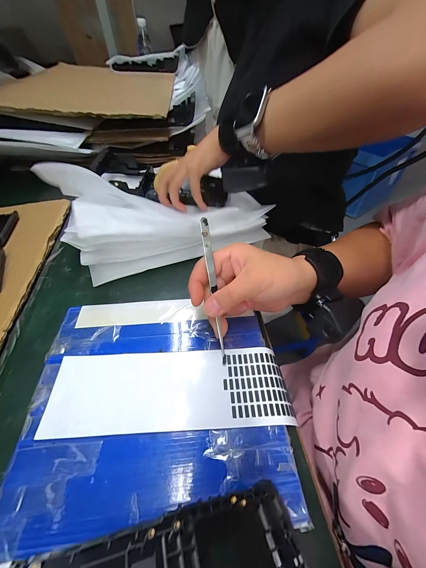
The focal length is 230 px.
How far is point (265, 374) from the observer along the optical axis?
0.693 feet

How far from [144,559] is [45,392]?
16.2cm

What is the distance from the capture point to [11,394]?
20.8 centimetres

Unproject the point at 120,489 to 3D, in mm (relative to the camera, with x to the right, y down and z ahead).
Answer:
(-64, 141, 161)

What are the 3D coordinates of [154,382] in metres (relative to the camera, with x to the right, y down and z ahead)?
(-0.052, 0.088, 0.208)

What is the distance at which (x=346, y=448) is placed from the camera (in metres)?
0.167

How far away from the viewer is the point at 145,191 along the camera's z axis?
388mm

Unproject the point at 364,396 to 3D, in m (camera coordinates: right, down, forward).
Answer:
(0.104, 0.077, 0.161)

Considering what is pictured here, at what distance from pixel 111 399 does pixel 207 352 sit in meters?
0.090

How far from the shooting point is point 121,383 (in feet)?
0.680

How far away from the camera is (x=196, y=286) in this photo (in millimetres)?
221

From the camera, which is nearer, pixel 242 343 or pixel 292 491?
pixel 292 491

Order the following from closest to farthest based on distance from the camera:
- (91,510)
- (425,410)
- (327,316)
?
(425,410), (91,510), (327,316)

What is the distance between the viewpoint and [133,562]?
3.42 inches

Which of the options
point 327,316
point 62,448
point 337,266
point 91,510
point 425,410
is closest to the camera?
point 425,410

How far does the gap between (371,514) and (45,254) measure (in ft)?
1.382

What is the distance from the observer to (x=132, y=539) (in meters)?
0.091

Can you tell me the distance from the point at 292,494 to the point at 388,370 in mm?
106

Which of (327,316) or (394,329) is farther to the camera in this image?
(327,316)

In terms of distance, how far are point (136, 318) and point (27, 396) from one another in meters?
0.112

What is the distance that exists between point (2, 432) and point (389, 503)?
0.282 metres

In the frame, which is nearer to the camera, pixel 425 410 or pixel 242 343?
pixel 425 410

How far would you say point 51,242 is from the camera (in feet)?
1.102
